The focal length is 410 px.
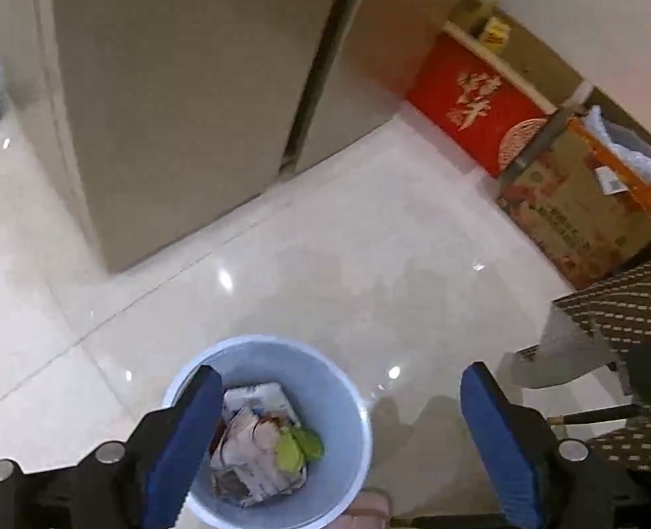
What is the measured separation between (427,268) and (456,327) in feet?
0.51

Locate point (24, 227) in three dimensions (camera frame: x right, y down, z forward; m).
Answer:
(-0.622, -0.076, 0.684)

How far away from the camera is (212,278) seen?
76.7cm

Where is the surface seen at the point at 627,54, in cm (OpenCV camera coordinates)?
(87.8, -62.5, 85.0)

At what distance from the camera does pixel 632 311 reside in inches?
12.05

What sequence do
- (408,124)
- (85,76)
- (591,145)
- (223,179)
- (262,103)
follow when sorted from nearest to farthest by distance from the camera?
1. (85,76)
2. (262,103)
3. (223,179)
4. (591,145)
5. (408,124)

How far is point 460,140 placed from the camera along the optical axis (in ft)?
4.00

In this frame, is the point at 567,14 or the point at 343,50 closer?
the point at 343,50

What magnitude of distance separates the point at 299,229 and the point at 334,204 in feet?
0.39

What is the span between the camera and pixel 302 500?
0.50 meters

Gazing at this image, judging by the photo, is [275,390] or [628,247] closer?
[275,390]

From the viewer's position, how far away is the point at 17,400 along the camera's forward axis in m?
0.53

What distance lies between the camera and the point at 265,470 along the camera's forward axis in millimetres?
546

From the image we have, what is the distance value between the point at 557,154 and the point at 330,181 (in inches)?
23.55

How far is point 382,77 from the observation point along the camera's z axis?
34.69 inches

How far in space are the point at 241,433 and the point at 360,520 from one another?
251 mm

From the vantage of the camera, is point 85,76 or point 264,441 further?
point 264,441

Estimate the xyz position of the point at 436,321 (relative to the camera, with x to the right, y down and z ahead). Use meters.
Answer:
(0.243, 0.123, 0.873)

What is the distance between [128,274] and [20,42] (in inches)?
18.26

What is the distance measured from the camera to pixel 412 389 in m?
0.77

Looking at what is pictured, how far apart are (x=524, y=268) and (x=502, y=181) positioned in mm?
310

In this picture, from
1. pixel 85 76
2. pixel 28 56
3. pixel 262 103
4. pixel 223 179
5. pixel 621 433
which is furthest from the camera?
pixel 223 179

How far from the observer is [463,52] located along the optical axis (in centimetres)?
101.6
